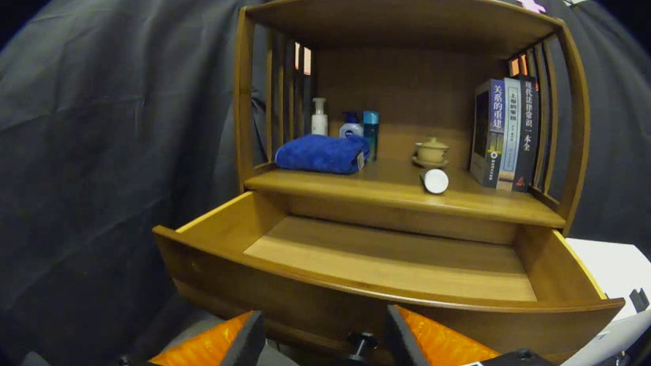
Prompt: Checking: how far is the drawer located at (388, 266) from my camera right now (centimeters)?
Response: The camera is 38.7 centimeters from the drawer located at (388, 266).

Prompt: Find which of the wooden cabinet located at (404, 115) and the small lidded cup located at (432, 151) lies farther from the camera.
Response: The wooden cabinet is further away.

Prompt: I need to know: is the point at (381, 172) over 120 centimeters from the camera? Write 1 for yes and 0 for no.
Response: 0

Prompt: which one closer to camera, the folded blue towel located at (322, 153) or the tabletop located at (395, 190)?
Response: The tabletop is in front.

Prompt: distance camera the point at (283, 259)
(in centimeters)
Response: Roughly 39.5 centimeters.

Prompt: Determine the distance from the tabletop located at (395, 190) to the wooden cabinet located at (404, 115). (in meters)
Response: About 0.361 meters.

